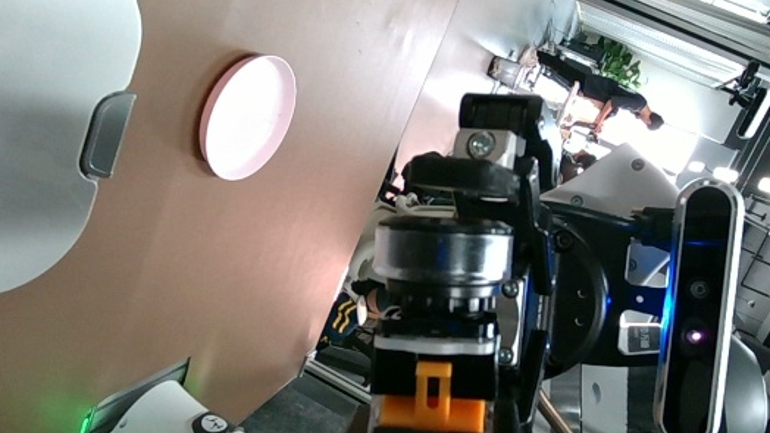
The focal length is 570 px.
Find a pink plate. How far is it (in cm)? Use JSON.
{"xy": [246, 119], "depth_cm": 83.0}
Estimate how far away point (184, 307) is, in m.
0.898
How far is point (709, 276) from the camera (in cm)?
24.0
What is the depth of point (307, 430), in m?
1.463
